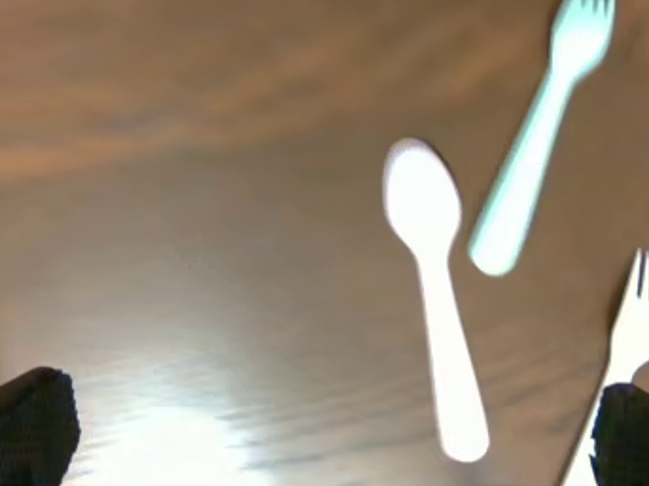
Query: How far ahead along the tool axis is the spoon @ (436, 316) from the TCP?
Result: 0.181 metres.
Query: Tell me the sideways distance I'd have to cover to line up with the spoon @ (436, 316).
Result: Right by 0.052 metres.
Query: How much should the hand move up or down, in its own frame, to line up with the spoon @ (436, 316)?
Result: Down by 0.108 metres.
